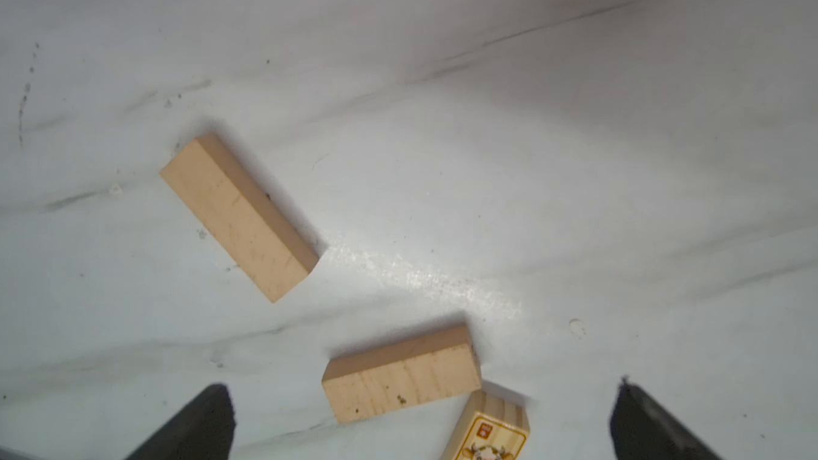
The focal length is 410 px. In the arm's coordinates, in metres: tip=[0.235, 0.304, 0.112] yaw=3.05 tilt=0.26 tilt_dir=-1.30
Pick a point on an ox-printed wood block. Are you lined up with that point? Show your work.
Ox-printed wood block: pixel (492, 430)
Where the gripper would land: (436, 240)
Error right in the image ≈ 0.029 m
Error up in the image ≈ -0.087 m
Image right, in the arm's axes = (cos(yaw), sin(yaw)) = (cos(3.05), sin(3.05)) = (-0.996, 0.091)
Image up, in the arm's axes = (-sin(yaw), cos(yaw)) = (-0.091, -0.996)
Move = error right × image right + error up × image up = 0.029 × (-0.996, 0.091) + (-0.087) × (-0.091, -0.996) = (-0.021, 0.089) m
Target = tip + move = (0.235, 0.304) + (-0.021, 0.089) = (0.214, 0.393) m
Length of the move = √((-0.021)² + 0.089²) = 0.091 m
Lined up (within 0.02 m)? 0.091 ≥ 0.02, so no
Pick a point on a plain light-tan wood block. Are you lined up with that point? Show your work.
Plain light-tan wood block: pixel (206, 175)
Where the gripper would land: (436, 240)
Error right in the image ≈ -0.100 m
Error up in the image ≈ 0.030 m
Image right, in the arm's axes = (cos(yaw), sin(yaw)) = (cos(3.05), sin(3.05)) = (-0.996, 0.091)
Image up, in the arm's axes = (-sin(yaw), cos(yaw)) = (-0.091, -0.996)
Move = error right × image right + error up × image up = -0.100 × (-0.996, 0.091) + 0.030 × (-0.091, -0.996) = (0.097, -0.039) m
Target = tip + move = (0.235, 0.304) + (0.097, -0.039) = (0.332, 0.265) m
Length of the move = √(0.097² + (-0.039)²) = 0.105 m
Lined up (within 0.02 m)? 0.105 ≥ 0.02, so no
